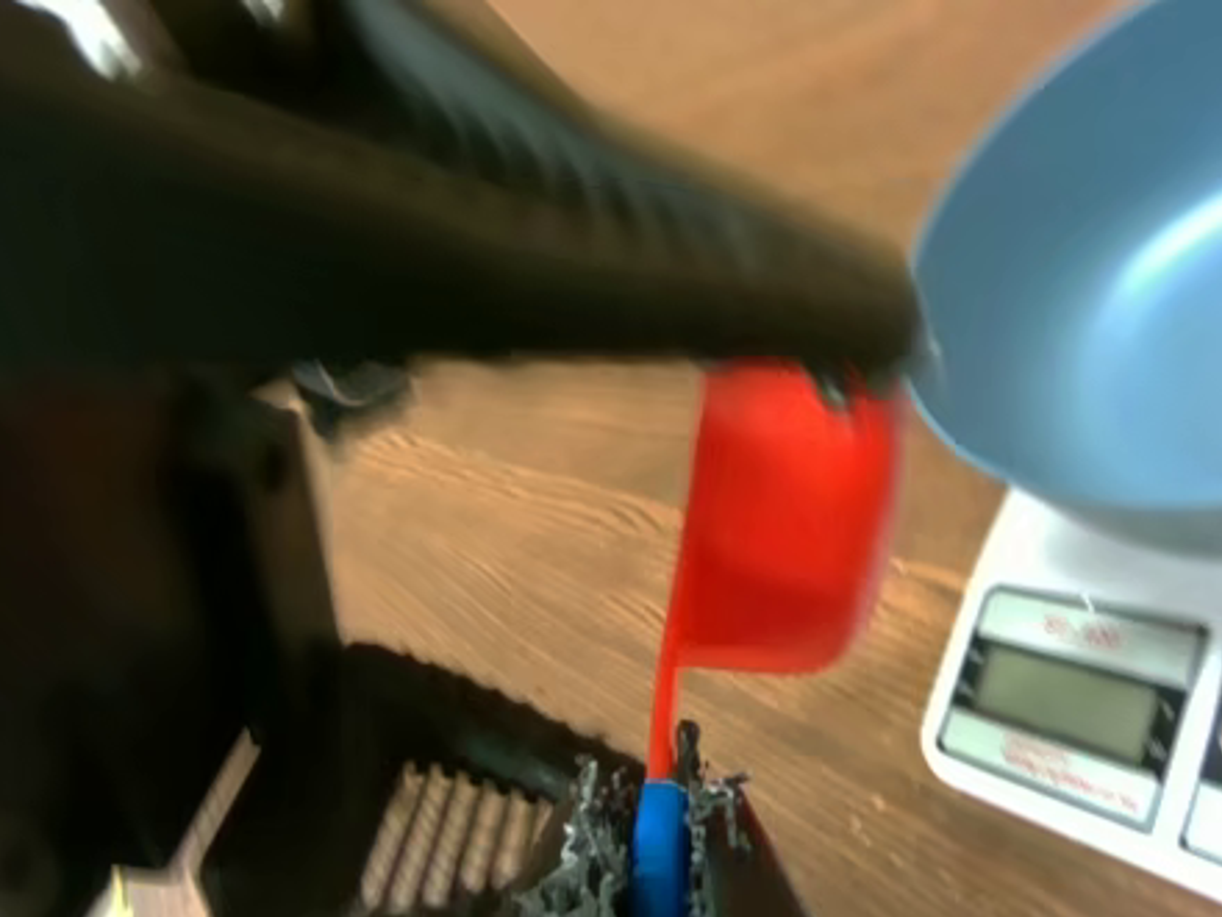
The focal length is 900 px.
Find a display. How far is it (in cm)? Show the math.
Pixel: (1087, 707)
Edges: (985, 672), (1148, 727)
Apparent span = sqrt((1148 - 985)**2 + (727 - 672)**2) = 172 px
True span ~ 4.8 cm
Depth = focal length * true span / apparent span = 900 * 4.8 / 172 = 25.1 cm
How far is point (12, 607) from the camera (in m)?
0.079
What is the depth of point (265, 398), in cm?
12.3
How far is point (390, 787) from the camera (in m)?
0.140
